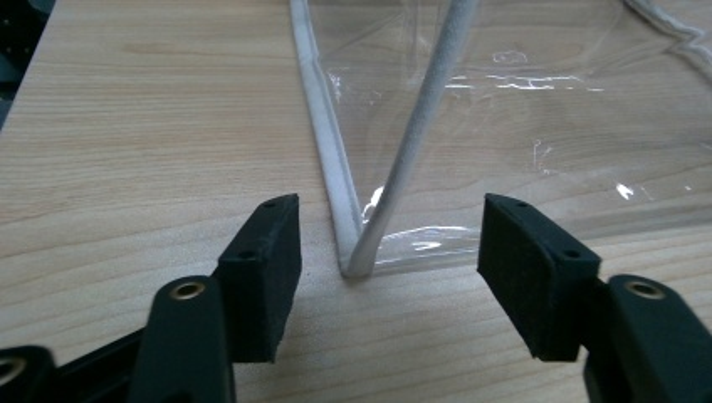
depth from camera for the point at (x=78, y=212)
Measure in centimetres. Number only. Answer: 16.6
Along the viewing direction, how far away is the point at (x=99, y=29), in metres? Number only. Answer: 0.248
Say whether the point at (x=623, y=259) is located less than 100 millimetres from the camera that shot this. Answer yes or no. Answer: no
